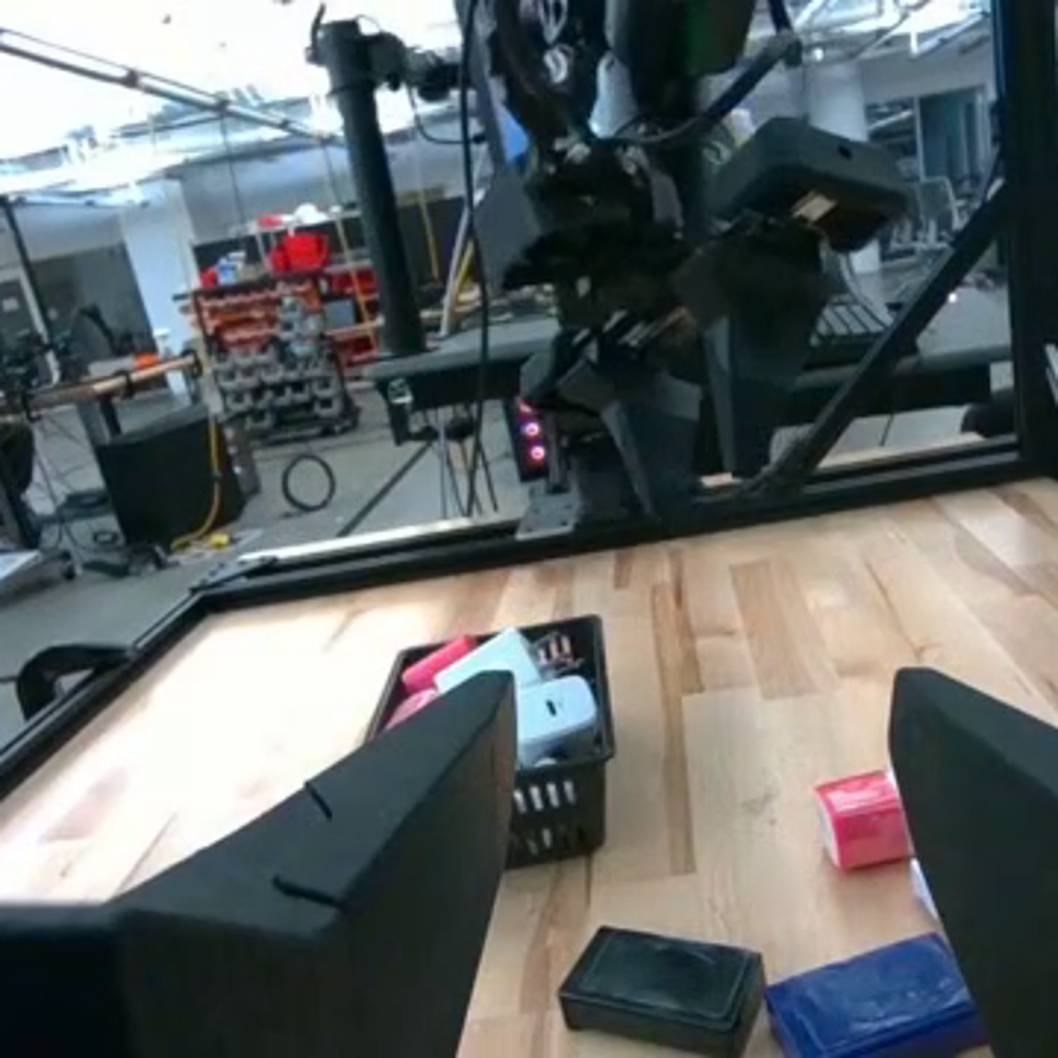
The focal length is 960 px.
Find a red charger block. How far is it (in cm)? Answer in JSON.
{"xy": [865, 824], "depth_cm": 36.1}
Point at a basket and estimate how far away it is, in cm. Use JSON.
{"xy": [559, 803], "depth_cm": 39.1}
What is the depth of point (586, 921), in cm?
36.0
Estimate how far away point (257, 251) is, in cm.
440.3
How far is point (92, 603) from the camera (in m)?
3.385
